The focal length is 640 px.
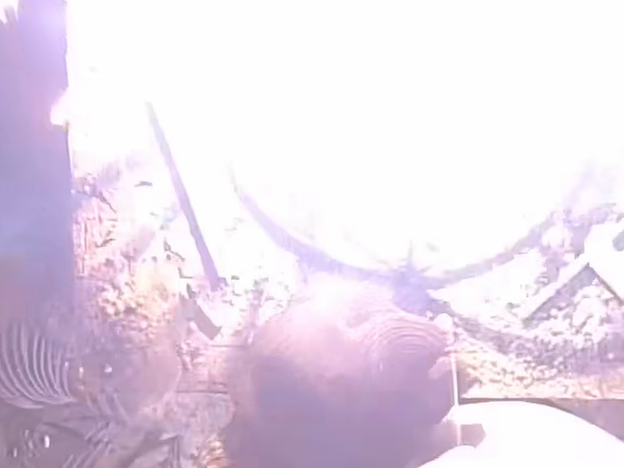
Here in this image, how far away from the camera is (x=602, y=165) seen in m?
0.374

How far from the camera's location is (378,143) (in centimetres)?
38.7

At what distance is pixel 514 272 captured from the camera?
37.1 centimetres

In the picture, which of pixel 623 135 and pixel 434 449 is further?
pixel 623 135

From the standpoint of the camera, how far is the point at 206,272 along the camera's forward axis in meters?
0.385

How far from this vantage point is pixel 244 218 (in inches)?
15.22

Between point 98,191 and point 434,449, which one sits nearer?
point 434,449

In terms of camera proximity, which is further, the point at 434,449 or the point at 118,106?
the point at 118,106

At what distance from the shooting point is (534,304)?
1.205 feet

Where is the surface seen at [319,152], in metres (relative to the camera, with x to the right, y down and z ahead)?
(0.004, -0.047, 0.386)

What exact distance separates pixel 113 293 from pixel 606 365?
0.971 ft

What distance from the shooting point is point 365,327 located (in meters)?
0.298

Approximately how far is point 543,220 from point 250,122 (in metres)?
0.182

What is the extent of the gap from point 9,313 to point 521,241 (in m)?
1.228

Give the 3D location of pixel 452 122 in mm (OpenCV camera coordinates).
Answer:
(83, -64, 387)

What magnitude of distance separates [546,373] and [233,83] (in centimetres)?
25.0

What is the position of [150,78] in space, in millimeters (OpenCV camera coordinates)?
(-95, -89, 386)

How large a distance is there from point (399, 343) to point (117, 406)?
3.723ft

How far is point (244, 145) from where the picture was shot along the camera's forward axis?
15.28 inches

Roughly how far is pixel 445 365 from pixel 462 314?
0.071m

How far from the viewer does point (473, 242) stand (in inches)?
14.76
